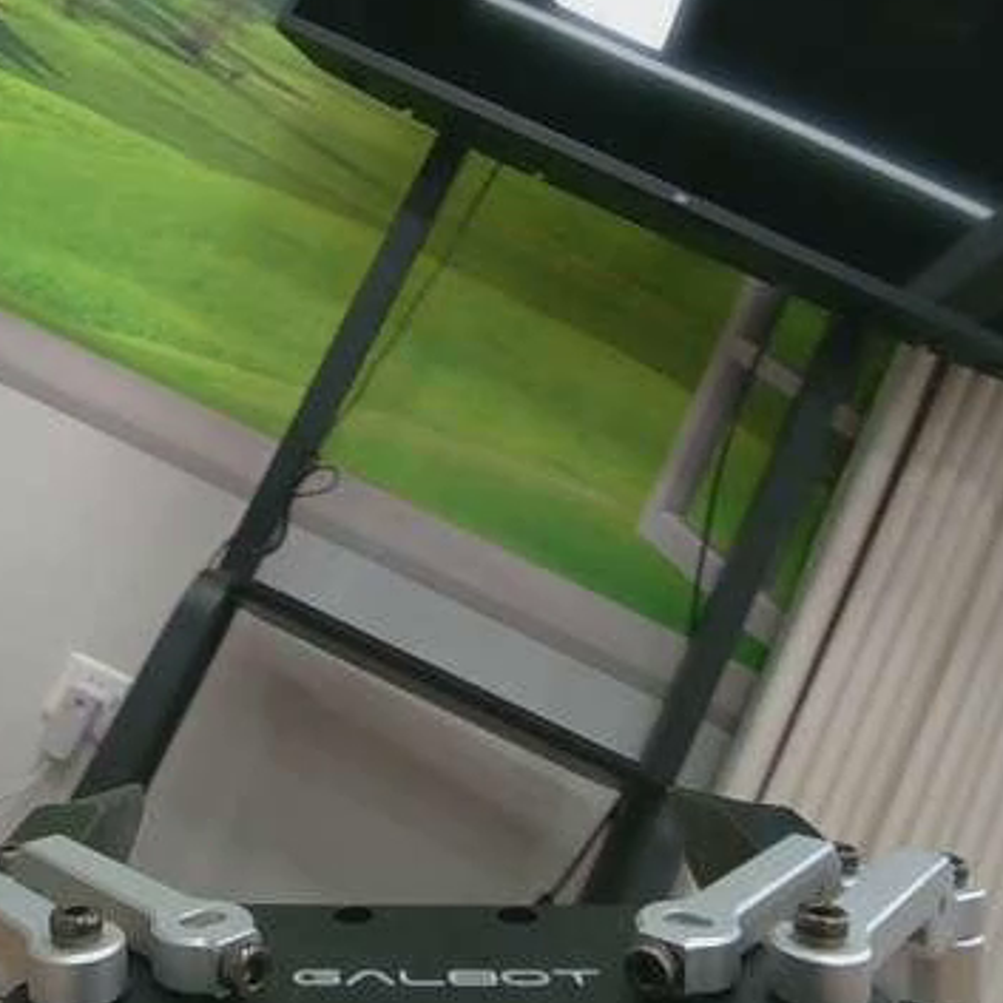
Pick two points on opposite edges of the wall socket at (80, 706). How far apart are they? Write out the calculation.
Actual size ≈ 12.2 cm
Edge pixels: (54, 756), (104, 664)
Apparent size = √((104 − 54)² + (756 − 664)²) = 105 px
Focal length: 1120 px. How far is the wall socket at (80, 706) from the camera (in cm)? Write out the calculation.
Depth = focal length × actual size ÷ apparent size = 1120 × 12.2 ÷ 105 = 130.1 cm
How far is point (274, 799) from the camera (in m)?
1.329
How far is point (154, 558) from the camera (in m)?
1.356
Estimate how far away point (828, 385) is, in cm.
127.2
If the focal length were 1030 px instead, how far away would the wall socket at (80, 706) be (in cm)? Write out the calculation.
Depth = focal length × actual size ÷ apparent size = 1030 × 12.2 ÷ 105 = 119.7 cm
